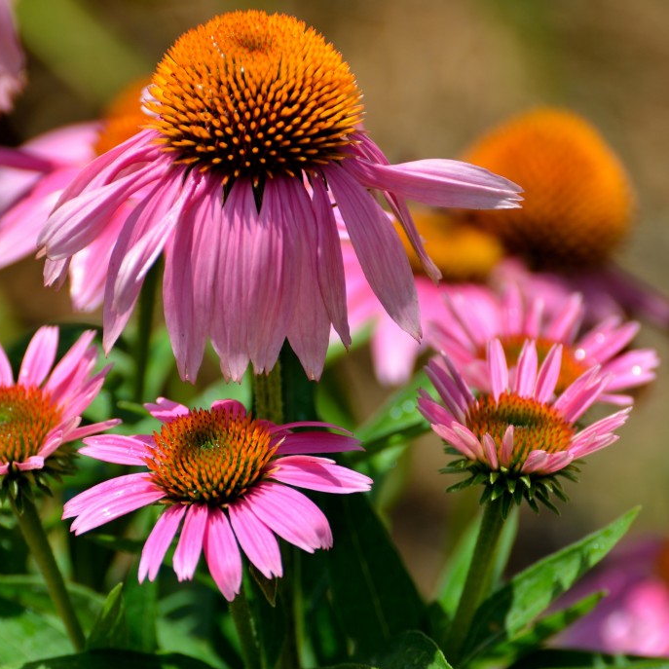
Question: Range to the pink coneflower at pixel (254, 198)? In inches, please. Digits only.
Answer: 10.6

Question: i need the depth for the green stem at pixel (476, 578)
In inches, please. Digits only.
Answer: 11.2

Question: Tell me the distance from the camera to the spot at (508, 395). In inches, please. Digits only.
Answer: 11.0

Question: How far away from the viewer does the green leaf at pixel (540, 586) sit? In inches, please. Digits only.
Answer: 12.1

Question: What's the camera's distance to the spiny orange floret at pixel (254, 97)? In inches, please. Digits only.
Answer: 10.6

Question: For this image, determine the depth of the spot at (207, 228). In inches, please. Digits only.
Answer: 10.4

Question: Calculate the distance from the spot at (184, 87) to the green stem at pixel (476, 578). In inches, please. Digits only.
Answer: 4.0

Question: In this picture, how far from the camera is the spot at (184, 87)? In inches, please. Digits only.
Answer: 10.8

